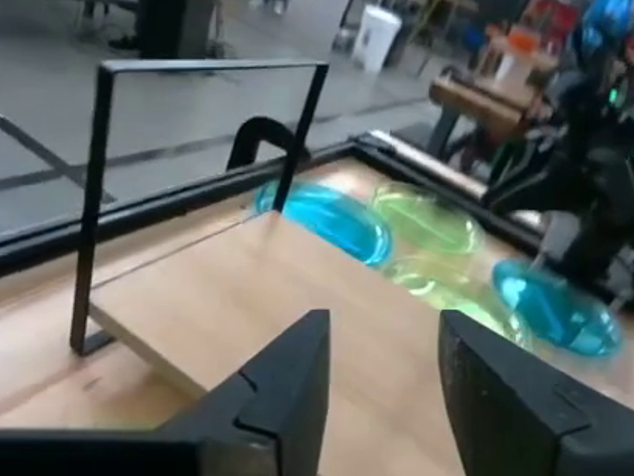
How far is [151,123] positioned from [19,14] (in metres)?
1.529

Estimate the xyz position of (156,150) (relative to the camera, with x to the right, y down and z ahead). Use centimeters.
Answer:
(-75.6, -41.3, 242.7)

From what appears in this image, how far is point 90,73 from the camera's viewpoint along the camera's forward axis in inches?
115.32

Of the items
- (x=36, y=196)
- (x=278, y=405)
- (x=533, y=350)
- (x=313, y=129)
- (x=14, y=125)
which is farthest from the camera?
(x=313, y=129)

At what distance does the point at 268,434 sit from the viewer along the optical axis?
57 mm

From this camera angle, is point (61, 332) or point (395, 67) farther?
point (395, 67)

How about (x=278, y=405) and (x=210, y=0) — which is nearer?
(x=278, y=405)

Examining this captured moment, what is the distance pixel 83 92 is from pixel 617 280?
8.969ft

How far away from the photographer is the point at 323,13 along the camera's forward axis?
528.8 centimetres

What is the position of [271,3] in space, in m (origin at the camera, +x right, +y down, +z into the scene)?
(-0.517, -2.674, 5.819)

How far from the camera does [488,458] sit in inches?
3.04

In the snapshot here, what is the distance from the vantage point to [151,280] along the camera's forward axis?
0.325 m

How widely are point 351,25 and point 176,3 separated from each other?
2.632 m

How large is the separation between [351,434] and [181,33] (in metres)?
3.474

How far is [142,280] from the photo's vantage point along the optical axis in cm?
32.2

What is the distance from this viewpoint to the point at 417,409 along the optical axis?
0.302 metres

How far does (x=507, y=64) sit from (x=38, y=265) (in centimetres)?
193.8

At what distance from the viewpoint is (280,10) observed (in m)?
5.719

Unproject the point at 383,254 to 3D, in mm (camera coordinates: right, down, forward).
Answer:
(71, 18, 536)

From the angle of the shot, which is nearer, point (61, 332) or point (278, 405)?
point (278, 405)

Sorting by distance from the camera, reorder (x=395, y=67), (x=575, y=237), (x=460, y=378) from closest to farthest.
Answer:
1. (x=460, y=378)
2. (x=575, y=237)
3. (x=395, y=67)

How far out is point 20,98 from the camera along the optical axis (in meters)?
2.391
